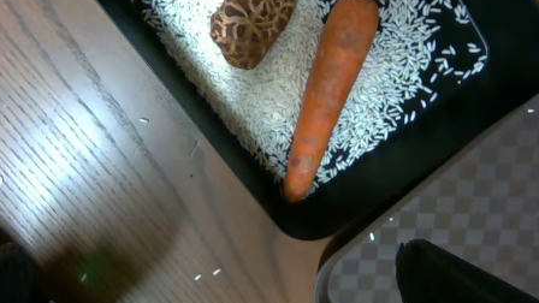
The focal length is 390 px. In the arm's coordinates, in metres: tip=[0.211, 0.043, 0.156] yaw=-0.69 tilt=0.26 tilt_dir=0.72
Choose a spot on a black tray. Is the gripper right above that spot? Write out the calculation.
Black tray: pixel (351, 200)
Going straight down, the gripper lands at: (203, 127)
Offset right in the image ≈ 0.100 m
Offset up in the image ≈ -0.049 m
Image right, in the arm's axes = (cos(yaw), sin(yaw)) = (cos(-0.69), sin(-0.69)) = (0.771, -0.637)
Image up, in the arm's axes = (-sin(yaw), cos(yaw)) = (0.637, 0.771)
Move = offset right × image right + offset up × image up = 0.100 × (0.771, -0.637) + (-0.049) × (0.637, 0.771) = (0.046, -0.101) m
Goal = tip + move = (0.211, 0.043) + (0.046, -0.101) = (0.257, -0.058) m
Distance to move = √(0.046² + (-0.101)²) = 0.111 m
Lined up (within 0.02 m)? 0.111 ≥ 0.02, so no
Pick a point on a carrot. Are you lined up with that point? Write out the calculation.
Carrot: pixel (351, 22)
Going straight down, the gripper lands at: (203, 127)
Offset right in the image ≈ 0.084 m
Offset up in the image ≈ 0.065 m
Image right, in the arm's axes = (cos(yaw), sin(yaw)) = (cos(-0.69), sin(-0.69)) = (0.771, -0.637)
Image up, in the arm's axes = (-sin(yaw), cos(yaw)) = (0.637, 0.771)
Move = offset right × image right + offset up × image up = 0.084 × (0.771, -0.637) + 0.065 × (0.637, 0.771) = (0.106, -0.003) m
Goal = tip + move = (0.211, 0.043) + (0.106, -0.003) = (0.317, 0.040) m
Distance to move = √(0.106² + (-0.003)²) = 0.106 m
Lined up (within 0.02 m)? 0.106 ≥ 0.02, so no
